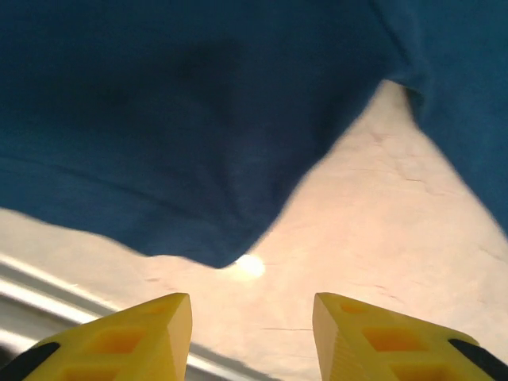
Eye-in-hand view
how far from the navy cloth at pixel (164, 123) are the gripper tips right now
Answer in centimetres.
7.9 cm
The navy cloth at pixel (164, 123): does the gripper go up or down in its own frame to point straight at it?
up
